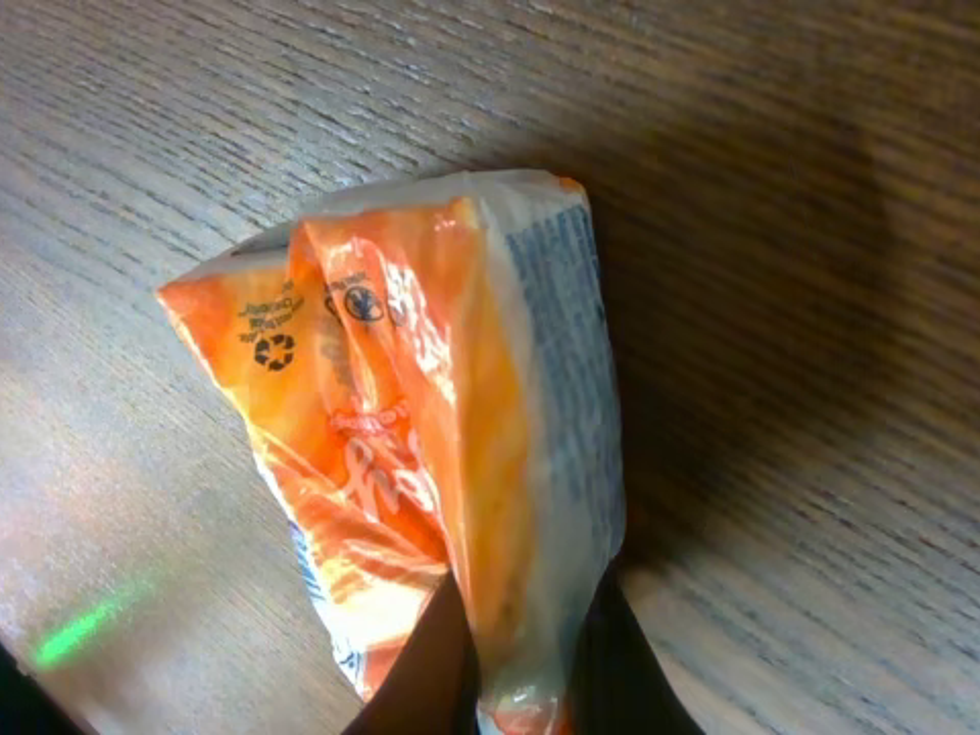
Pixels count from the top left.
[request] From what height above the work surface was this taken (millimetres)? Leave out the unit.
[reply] 69
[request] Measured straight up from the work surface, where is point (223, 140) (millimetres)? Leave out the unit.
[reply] 0
